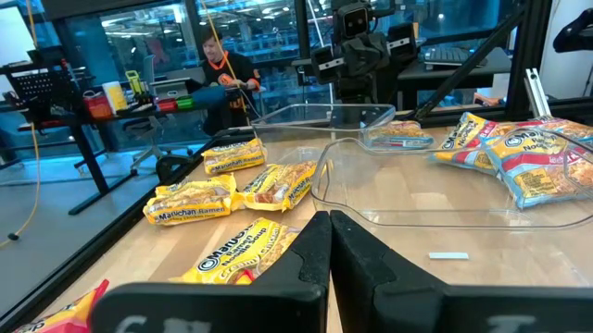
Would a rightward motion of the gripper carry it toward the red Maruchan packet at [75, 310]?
no
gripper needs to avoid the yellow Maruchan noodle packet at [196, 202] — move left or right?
right
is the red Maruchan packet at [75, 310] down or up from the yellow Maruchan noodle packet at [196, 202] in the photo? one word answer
down
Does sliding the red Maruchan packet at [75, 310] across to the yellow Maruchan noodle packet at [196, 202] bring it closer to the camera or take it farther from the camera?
farther
